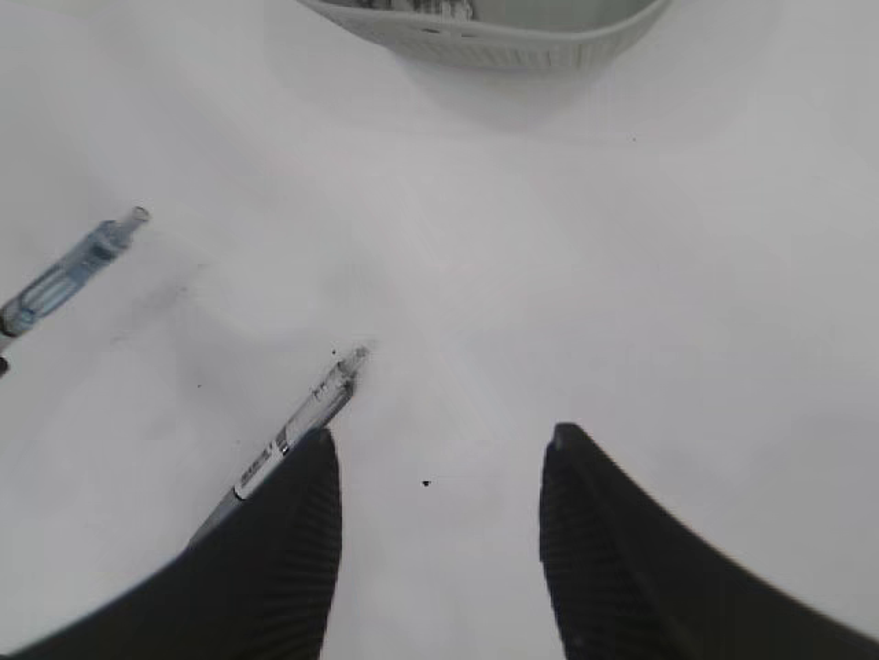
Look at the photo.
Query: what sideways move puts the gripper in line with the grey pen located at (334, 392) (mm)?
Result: 45 mm to the left.
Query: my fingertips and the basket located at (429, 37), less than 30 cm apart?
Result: Yes.
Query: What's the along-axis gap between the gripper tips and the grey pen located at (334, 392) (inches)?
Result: 6.9 in.
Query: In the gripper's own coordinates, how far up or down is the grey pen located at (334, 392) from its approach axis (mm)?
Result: 98 mm down.
